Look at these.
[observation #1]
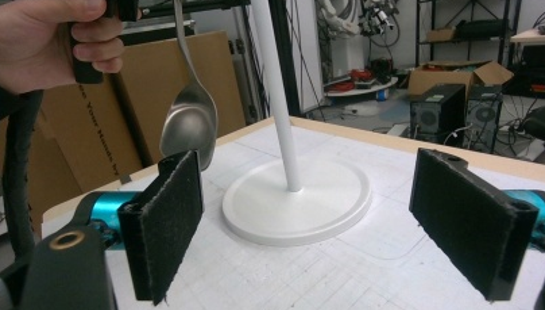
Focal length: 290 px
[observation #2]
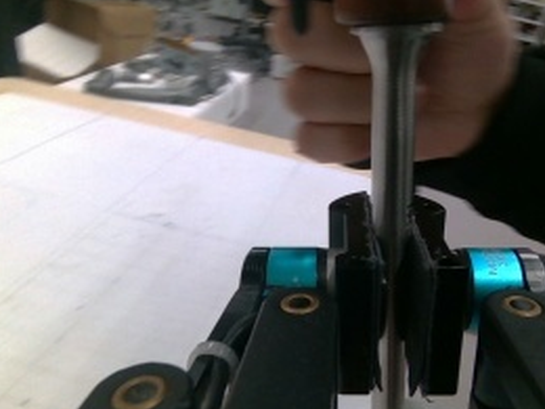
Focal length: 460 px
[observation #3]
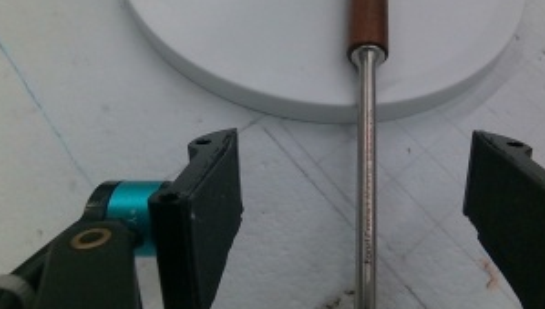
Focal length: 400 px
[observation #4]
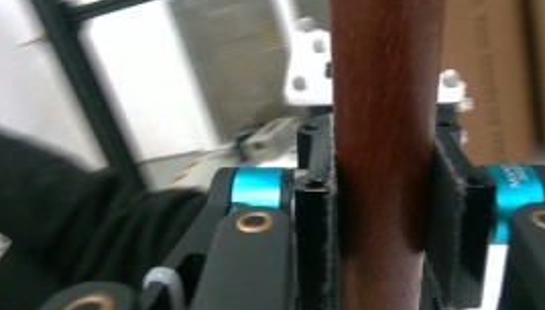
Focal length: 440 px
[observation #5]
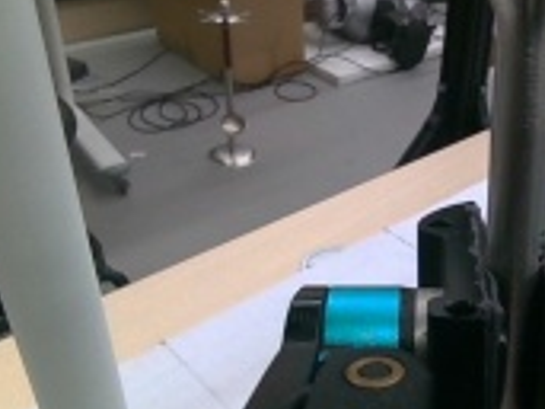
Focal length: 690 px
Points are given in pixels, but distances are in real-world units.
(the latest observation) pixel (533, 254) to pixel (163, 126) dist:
2.15 m
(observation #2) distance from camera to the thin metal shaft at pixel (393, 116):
0.08 m
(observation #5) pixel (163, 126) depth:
2.20 m
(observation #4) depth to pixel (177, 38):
3.01 m
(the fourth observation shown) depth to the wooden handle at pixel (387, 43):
0.07 m
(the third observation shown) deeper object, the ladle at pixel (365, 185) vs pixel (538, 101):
Pixel (538, 101)
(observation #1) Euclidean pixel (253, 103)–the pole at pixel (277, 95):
2.03 m
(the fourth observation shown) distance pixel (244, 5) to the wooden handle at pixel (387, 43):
2.92 m
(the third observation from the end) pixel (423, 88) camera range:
0.16 m
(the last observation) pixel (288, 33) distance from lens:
2.41 m
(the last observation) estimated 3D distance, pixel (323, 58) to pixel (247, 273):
2.11 m
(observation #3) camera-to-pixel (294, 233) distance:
0.14 m
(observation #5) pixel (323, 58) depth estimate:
2.58 m
